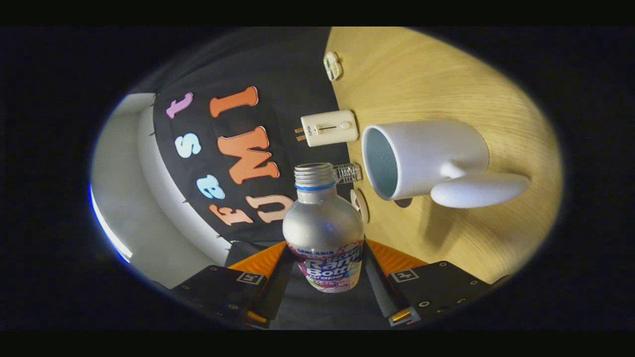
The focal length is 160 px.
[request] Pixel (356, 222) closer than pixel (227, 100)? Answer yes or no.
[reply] Yes
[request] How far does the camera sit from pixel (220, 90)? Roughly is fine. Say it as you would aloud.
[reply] Twenty-two inches
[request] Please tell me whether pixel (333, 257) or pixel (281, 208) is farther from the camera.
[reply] Pixel (281, 208)
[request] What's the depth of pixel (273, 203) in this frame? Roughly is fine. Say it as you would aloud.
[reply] Forty inches
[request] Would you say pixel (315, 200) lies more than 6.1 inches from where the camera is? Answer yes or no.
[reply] No
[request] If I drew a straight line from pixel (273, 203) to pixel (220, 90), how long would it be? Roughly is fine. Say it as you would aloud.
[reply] Thirty-three inches
